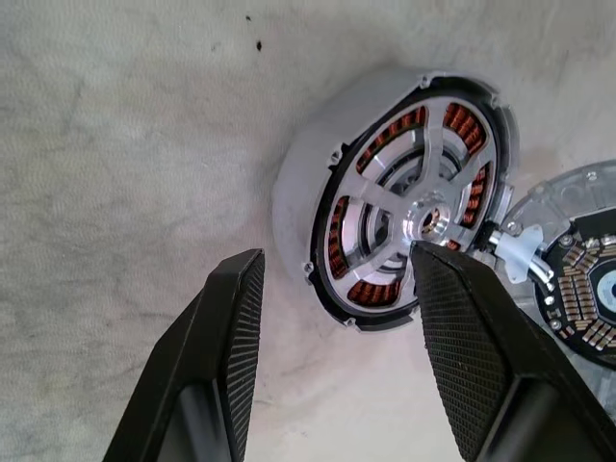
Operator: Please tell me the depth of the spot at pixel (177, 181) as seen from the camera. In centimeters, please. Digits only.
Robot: 10.9
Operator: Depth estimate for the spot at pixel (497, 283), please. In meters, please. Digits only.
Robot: 0.075
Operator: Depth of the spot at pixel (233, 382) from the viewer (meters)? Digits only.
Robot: 0.066
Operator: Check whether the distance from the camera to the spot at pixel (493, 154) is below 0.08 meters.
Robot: Nope
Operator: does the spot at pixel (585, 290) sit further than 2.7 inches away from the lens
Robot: Yep
